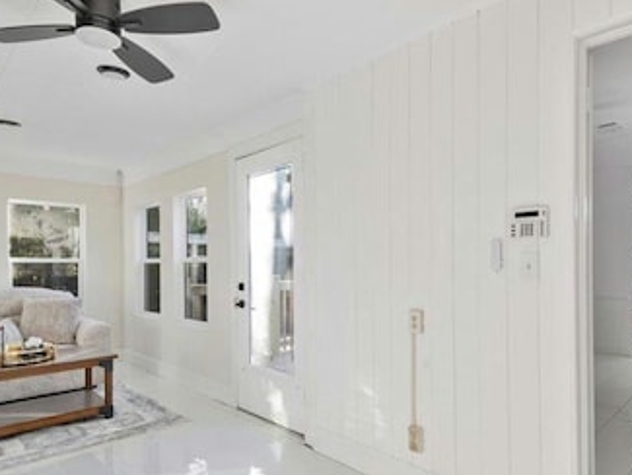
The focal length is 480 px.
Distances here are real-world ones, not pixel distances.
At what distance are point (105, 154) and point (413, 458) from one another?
475 cm

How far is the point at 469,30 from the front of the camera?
2.42 metres

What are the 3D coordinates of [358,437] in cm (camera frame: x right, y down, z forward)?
(28, 126, 291)

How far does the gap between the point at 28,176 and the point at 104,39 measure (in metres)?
4.31

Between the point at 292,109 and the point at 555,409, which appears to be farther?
the point at 292,109

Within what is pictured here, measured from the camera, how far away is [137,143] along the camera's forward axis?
16.9ft

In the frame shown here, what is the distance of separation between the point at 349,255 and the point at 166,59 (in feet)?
5.48

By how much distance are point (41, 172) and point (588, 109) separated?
5.89 meters

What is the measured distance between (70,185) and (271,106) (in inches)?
139

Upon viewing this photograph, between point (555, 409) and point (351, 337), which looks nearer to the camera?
point (555, 409)

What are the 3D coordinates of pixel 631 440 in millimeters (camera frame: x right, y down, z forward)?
(2264, 1457, 3160)

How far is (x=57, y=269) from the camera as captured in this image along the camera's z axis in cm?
610

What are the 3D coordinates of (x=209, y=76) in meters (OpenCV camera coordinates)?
(-0.70, -1.07, 3.38)

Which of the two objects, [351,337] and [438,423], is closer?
[438,423]

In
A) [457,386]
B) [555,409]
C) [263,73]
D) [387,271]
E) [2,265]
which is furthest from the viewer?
[2,265]

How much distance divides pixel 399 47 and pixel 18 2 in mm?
1946

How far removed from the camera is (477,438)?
88.6 inches

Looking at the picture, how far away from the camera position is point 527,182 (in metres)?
2.13

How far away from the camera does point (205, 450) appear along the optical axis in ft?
10.7

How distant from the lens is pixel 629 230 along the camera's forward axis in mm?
5816

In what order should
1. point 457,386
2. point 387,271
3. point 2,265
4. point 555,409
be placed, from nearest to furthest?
point 555,409 → point 457,386 → point 387,271 → point 2,265

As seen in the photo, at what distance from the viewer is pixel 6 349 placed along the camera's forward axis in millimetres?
3902

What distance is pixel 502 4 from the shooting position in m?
2.28
